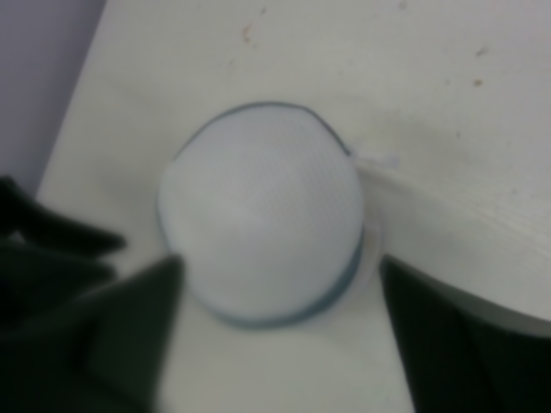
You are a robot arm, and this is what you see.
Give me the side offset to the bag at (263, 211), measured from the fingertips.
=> left by 0.4 in
